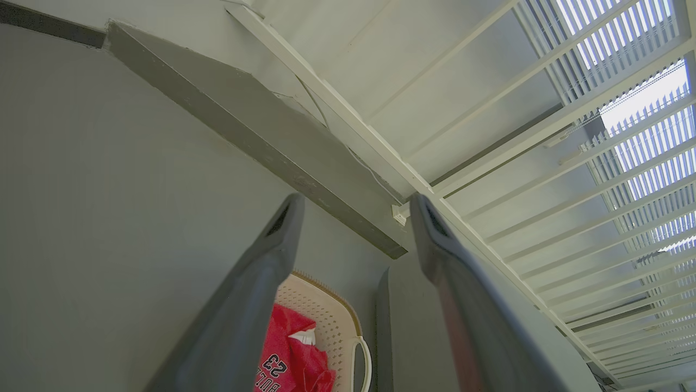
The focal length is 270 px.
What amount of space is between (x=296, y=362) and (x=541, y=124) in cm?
90.3

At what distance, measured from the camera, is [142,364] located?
1.174 feet

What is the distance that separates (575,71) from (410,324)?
0.818 m

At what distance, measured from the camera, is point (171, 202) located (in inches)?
20.17

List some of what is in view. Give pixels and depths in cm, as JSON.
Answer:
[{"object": "basket", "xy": [327, 310], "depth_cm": 53.2}]

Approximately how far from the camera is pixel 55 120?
1.417ft

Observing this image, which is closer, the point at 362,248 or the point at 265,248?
the point at 265,248

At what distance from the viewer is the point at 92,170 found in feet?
1.440

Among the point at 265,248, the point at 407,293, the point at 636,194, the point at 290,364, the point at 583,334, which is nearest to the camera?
the point at 265,248

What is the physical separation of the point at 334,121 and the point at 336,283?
0.566 m

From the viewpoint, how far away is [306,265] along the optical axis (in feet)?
2.204

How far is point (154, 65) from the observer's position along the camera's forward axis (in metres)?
0.590

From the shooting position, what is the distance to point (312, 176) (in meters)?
0.779

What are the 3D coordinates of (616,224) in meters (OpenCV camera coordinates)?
(1.056, 0.148, 0.983)

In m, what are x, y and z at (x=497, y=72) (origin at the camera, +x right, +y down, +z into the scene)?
(0.499, -0.374, 0.859)

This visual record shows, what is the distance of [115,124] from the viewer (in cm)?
50.9

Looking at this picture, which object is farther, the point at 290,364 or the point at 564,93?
the point at 564,93

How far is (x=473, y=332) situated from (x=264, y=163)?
2.423 ft
